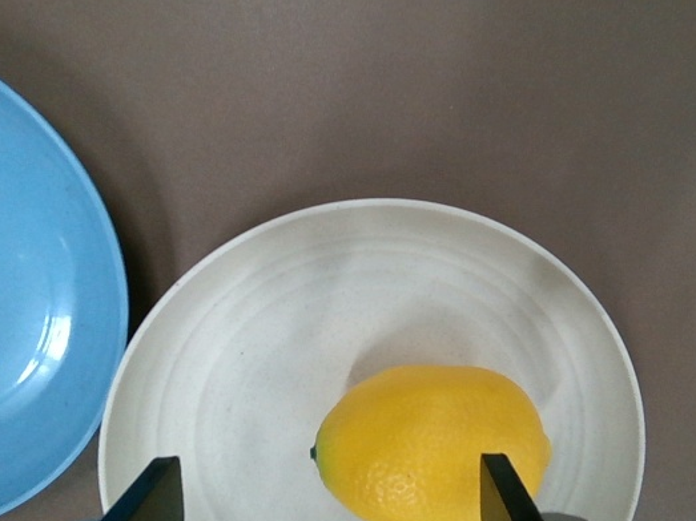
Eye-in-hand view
The depth of the point at (281,238) is 194 millimetres.
The depth of the point at (20,95) is 207 millimetres.
The depth of the point at (658,141) is 212 millimetres.
The depth of the point at (333,215) is 190 millimetres.
The depth of the point at (362,468) is 169 millimetres.
The depth of the point at (322,237) is 199 millimetres.
The vector from the point at (362,468) to the point at (658,141) has a length of 179 millimetres.
